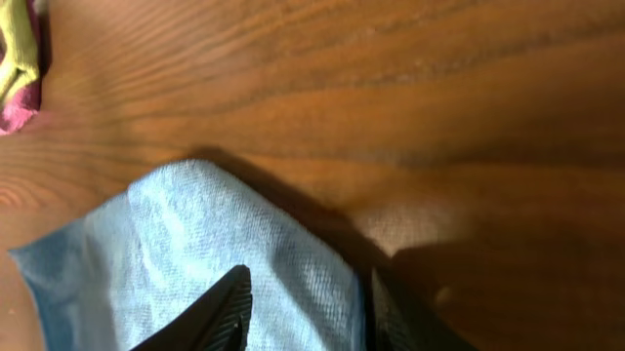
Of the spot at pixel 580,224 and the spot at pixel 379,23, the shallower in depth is the spot at pixel 580,224.
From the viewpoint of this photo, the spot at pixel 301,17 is 12.0 cm away.
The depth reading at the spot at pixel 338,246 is 10.9 cm.
